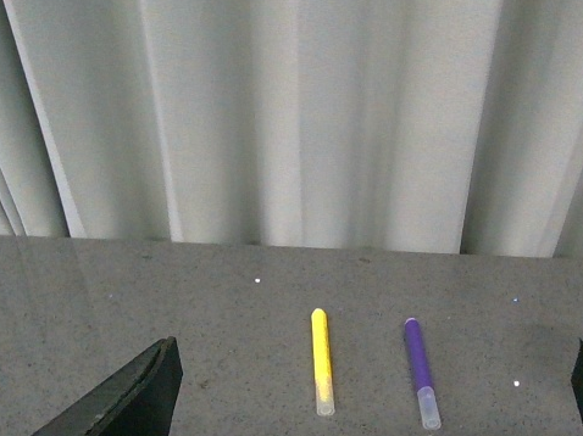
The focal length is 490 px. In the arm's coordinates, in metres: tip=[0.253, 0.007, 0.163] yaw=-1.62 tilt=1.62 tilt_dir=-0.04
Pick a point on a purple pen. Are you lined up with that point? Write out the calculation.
Purple pen: at (422, 370)
Where the gripper would land if it went straight down: below the picture
Offset right in the picture ≈ 0.086 m
Offset up in the picture ≈ 0.277 m
Picture right, in the arm's axes = (cos(yaw), sin(yaw)) = (cos(-1.62), sin(-1.62)) = (-0.049, -0.999)
Picture up, in the arm's axes = (-sin(yaw), cos(yaw)) = (0.999, -0.049)
Move = offset right * picture right + offset up * picture up = 0.086 * (-0.049, -0.999) + 0.277 * (0.999, -0.049) = (0.273, -0.099) m
Target = tip + move = (0.253, 0.007) + (0.273, -0.099) = (0.526, -0.092) m
Length of the move = sqrt(0.273^2 + (-0.099)^2) = 0.290 m
Lined up (within 0.02 m)? 0.290 >= 0.02, so no
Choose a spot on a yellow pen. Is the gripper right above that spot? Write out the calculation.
Yellow pen: at (322, 361)
Where the gripper would land if it went straight down: below the picture
Offset right in the picture ≈ -0.008 m
Offset up in the picture ≈ 0.289 m
Picture right, in the arm's axes = (cos(yaw), sin(yaw)) = (cos(-1.62), sin(-1.62)) = (-0.049, -0.999)
Picture up, in the arm's axes = (-sin(yaw), cos(yaw)) = (0.999, -0.049)
Move = offset right * picture right + offset up * picture up = -0.008 * (-0.049, -0.999) + 0.289 * (0.999, -0.049) = (0.289, -0.006) m
Target = tip + move = (0.253, 0.007) + (0.289, -0.006) = (0.542, 0.001) m
Length of the move = sqrt(0.289^2 + (-0.006)^2) = 0.289 m
Lined up (within 0.02 m)? 0.289 >= 0.02, so no
